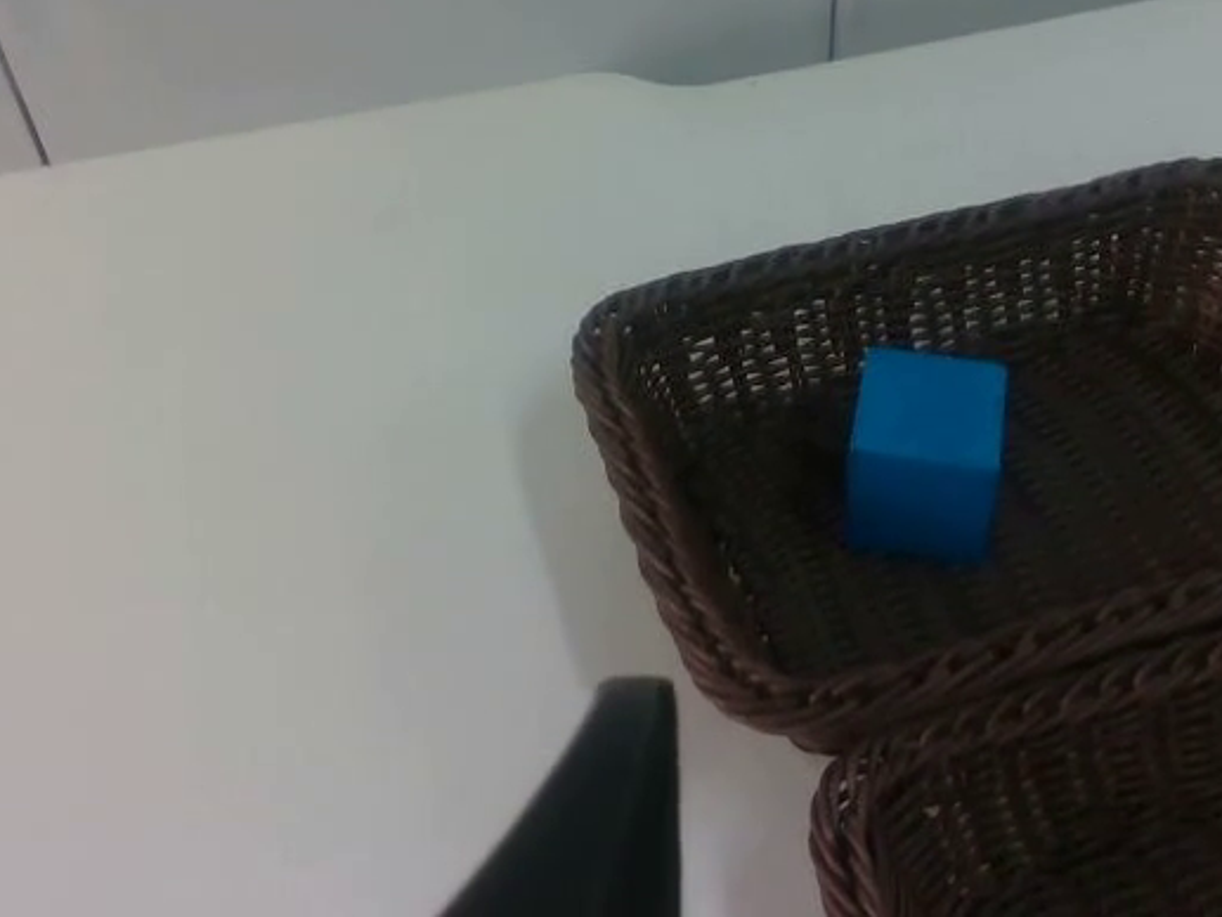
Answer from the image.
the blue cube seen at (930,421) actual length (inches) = 2.7
